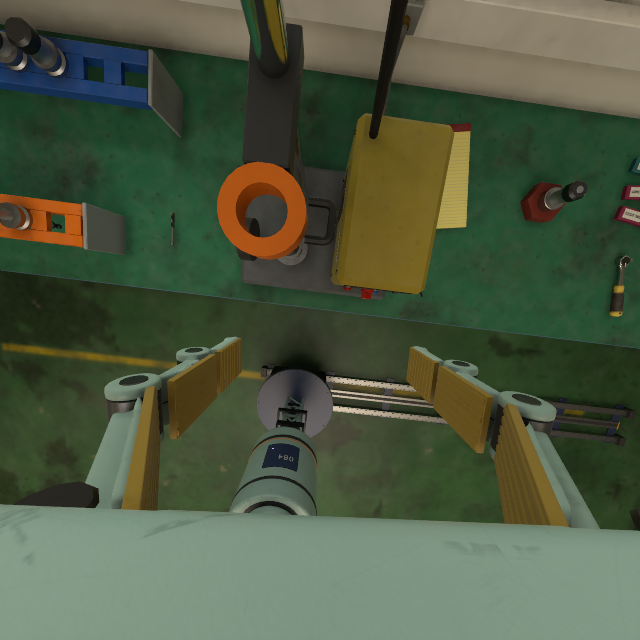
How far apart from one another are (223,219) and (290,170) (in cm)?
10.9

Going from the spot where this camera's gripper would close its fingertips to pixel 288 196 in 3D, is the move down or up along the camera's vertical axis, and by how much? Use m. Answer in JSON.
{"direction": "up", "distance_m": 0.196}

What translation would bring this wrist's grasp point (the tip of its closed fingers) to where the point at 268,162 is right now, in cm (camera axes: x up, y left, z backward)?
(23.6, 7.0, -9.2)

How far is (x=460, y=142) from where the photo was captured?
27.39 inches

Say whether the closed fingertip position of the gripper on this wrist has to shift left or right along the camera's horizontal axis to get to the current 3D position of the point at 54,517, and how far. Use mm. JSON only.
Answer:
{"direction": "left", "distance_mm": 34}

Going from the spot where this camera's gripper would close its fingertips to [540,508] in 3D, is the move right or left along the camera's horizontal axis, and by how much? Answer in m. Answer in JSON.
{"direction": "right", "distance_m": 0.051}

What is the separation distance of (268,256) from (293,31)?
0.26m

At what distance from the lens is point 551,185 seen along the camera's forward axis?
695 mm

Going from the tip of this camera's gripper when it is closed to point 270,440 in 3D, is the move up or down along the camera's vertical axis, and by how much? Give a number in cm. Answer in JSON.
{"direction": "down", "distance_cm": 45.7}

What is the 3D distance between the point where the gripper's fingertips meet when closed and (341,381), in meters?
1.54

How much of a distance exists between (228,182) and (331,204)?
0.14m

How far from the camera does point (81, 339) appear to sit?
165.9cm

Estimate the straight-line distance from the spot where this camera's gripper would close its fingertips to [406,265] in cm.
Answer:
33.1

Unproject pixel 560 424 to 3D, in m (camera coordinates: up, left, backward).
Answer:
(-0.815, -1.875, -1.785)

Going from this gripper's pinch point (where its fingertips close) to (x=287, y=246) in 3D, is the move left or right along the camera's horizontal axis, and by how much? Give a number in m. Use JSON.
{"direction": "left", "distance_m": 0.048}

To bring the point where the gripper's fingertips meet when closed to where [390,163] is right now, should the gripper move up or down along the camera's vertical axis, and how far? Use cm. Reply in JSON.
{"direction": "up", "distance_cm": 32.3}

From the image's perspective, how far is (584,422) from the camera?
175.2 cm

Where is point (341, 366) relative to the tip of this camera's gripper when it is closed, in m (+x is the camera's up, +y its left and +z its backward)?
(-0.309, -0.155, -1.505)

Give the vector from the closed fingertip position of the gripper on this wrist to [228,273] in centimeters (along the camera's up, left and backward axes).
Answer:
(19.1, 30.8, -56.3)

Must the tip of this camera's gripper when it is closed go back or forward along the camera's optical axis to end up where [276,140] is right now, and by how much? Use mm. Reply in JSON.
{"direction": "forward", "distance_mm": 88}
